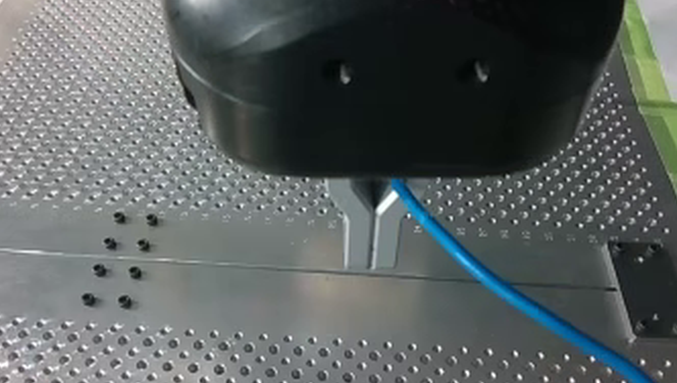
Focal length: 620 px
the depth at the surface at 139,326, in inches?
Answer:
Maybe 19.4 inches.
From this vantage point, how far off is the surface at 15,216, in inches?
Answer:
Its depth is about 22.3 inches.
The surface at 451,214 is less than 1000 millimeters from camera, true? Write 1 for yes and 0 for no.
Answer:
1
